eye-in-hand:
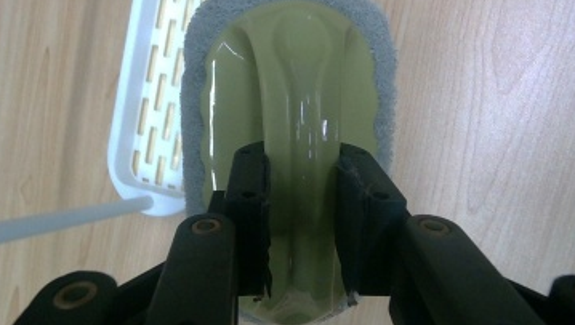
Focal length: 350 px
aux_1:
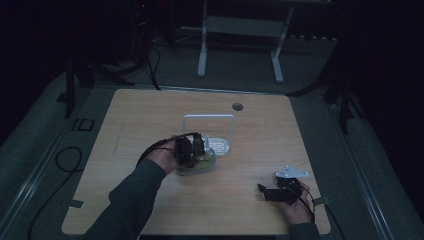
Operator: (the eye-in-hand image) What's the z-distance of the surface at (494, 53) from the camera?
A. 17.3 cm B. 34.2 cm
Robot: A.
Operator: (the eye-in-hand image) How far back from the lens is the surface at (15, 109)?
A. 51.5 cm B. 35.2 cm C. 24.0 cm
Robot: C.
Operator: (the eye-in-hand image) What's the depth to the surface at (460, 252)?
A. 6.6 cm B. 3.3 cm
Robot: A.
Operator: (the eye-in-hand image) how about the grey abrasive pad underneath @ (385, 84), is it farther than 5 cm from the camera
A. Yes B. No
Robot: A.
